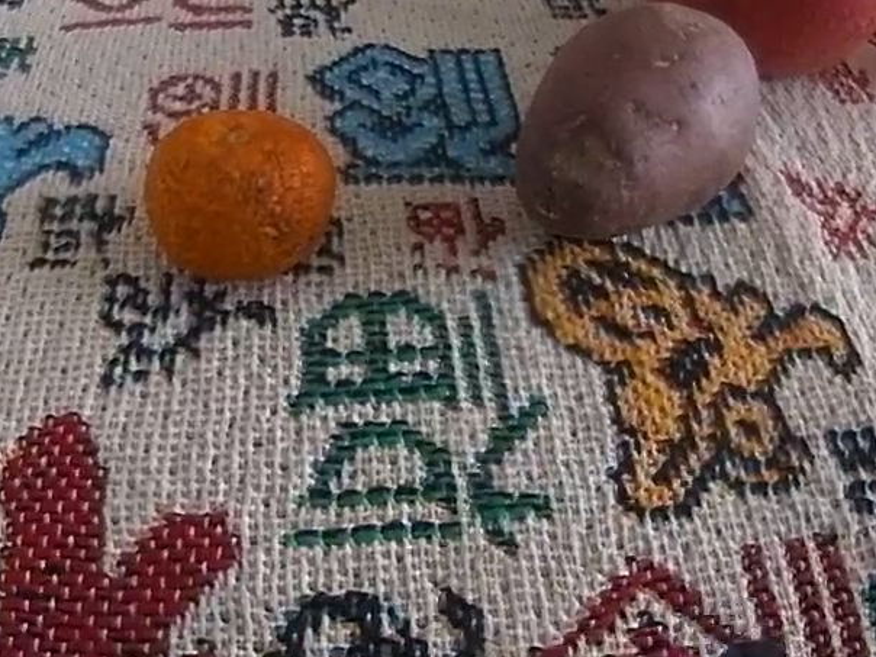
If the goal is to get the sweet potato farther from the photo's vertical midline, should I tap its left or right side?
Left
Would pushing the mandarin near (240, 190) to the left, as seen from the camera, move it toward the sweet potato?
No
